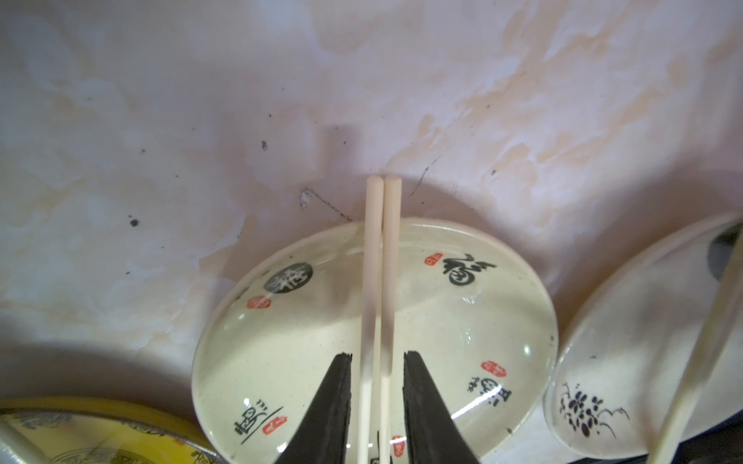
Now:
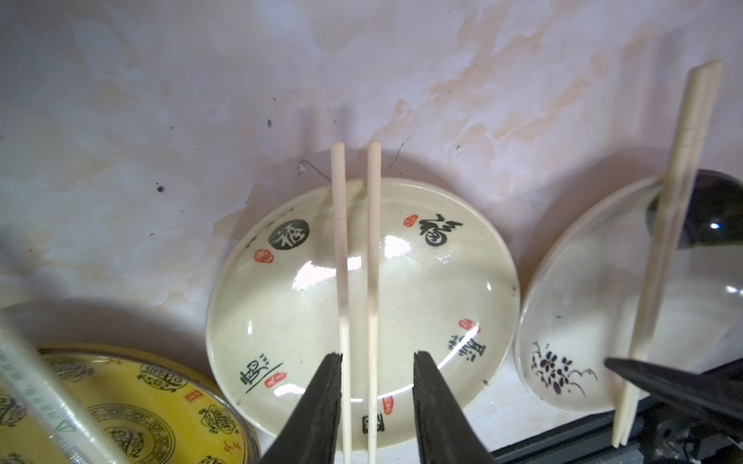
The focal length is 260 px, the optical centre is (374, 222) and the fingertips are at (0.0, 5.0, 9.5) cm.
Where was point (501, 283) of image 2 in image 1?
[536, 328]
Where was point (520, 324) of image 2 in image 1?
[555, 372]
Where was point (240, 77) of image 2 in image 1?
[227, 89]
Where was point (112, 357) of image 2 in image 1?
[85, 415]
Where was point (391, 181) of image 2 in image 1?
[413, 222]
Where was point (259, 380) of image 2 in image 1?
[256, 427]
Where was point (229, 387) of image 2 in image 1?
[221, 441]
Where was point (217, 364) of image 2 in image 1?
[207, 420]
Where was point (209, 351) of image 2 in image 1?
[197, 407]
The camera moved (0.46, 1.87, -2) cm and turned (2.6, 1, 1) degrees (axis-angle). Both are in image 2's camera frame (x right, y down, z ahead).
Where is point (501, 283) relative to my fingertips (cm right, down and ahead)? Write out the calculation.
Match in image 1: (536, 328)
Lens distortion: small
Corrected for the turn = (536, 328) rotated by (-2.6, -1, -1) degrees = (535, 338)
Shift in y = 338 - 283 = 55 px
Pixels from centre = 338 - 222 = 116 px
Depth = (focal length × move down - pixels from centre × move ahead) / shift = (260 × 1.87 - 116 × (-2)) / 55 = (486.2 - (-232)) / 55 = 718.2 / 55 = 13.1 cm
Right of the camera ≈ 6.4 cm
Down from the camera ≈ 2.9 cm
From the fingertips = (right, down, depth) - fingertips = (6.4, 2.9, 13.1) - (0.0, 5.0, 9.5) = (6.4, -2.1, 3.6) cm
Between the fingers? no
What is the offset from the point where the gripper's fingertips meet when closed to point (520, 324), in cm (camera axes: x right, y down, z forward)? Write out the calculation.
Match in image 1: (555, 372)
Lens distortion: small
Corrected for the turn = (555, 372) rotated by (-2.6, -1, -1) degrees = (556, 383)
Shift in y = 383 - 324 = 59 px
Pixels from centre = 383 - 222 = 161 px
Depth = (focal length × move down - pixels from centre × move ahead) / shift = (260 × 1.87 - 161 × (-2)) / 59 = (486.2 - (-322)) / 59 = 808.2 / 59 = 13.7 cm
Right of the camera ≈ 7.7 cm
Down from the camera ≈ 5.0 cm
From the fingertips = (right, down, depth) - fingertips = (7.7, 5.0, 13.7) - (0.0, 5.0, 9.5) = (7.7, 0.0, 4.2) cm
Between the fingers? no
